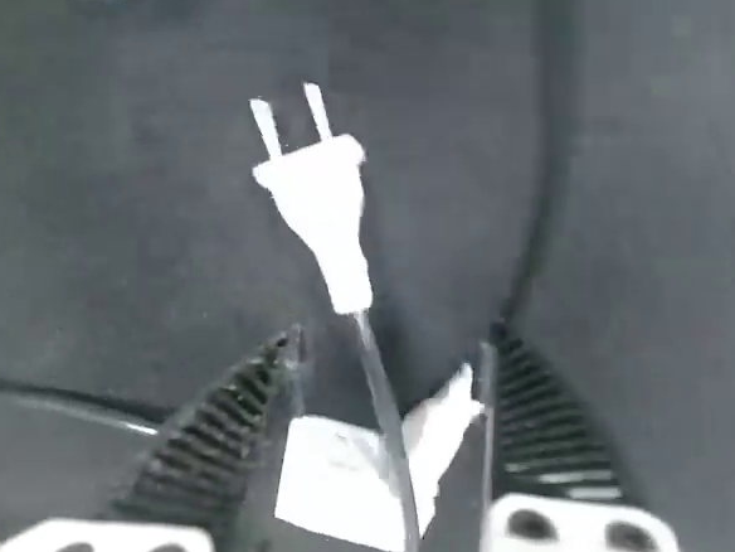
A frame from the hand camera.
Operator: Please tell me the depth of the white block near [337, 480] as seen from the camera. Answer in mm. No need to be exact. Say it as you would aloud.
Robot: one hundred sixty-five millimetres
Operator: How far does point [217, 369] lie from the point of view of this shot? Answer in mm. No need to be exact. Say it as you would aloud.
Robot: one hundred seventy-one millimetres
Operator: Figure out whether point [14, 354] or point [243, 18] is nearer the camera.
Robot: point [243, 18]
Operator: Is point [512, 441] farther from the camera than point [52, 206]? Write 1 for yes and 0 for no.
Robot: 0
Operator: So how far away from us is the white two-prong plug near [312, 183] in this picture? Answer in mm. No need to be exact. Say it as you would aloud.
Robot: one hundred thirty-seven millimetres
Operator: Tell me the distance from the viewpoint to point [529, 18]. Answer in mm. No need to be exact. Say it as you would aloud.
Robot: one hundred twenty-six millimetres
